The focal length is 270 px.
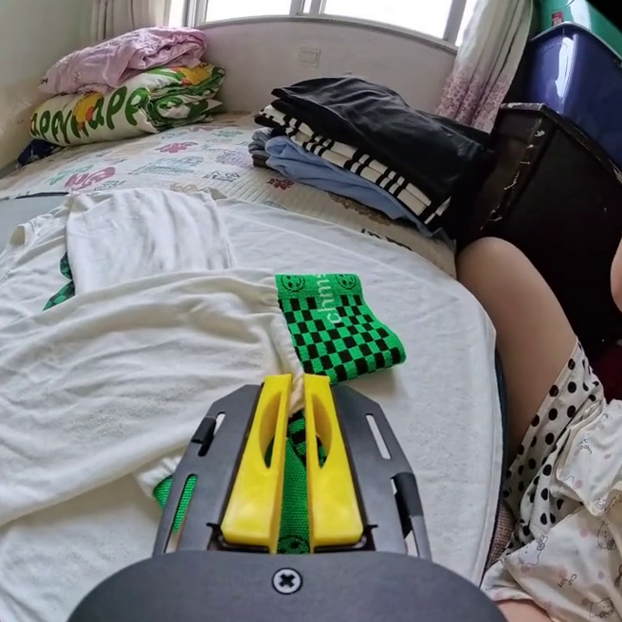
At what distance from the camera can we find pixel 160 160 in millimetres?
797

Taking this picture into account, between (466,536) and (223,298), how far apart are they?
40.2 centimetres

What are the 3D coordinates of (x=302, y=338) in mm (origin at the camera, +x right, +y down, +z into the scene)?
(-9, 31, 298)

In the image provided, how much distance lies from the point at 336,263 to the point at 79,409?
0.415m

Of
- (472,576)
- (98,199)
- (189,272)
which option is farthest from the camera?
(98,199)

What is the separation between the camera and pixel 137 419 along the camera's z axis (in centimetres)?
20.9

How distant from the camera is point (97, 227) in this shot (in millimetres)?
423

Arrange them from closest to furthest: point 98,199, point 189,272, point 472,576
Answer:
point 472,576
point 189,272
point 98,199

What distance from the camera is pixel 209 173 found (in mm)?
712

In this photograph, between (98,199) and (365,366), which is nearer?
(365,366)

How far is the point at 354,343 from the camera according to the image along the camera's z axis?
0.986 ft

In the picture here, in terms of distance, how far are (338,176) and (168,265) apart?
1.674 feet

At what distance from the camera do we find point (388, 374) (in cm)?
30.8

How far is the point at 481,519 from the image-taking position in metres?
0.209

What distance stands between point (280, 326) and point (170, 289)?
0.152 m

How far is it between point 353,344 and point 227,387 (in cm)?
14.6

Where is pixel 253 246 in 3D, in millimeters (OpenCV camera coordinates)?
(-94, -111, 445)

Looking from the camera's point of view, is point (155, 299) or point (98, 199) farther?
point (98, 199)

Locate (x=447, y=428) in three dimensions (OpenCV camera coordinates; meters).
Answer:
(0.166, 0.131, 0.275)

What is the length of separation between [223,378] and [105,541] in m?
0.204

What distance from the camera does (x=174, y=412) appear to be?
22.0 cm

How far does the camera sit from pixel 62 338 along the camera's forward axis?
0.245 m

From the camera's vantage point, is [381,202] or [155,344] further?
[381,202]
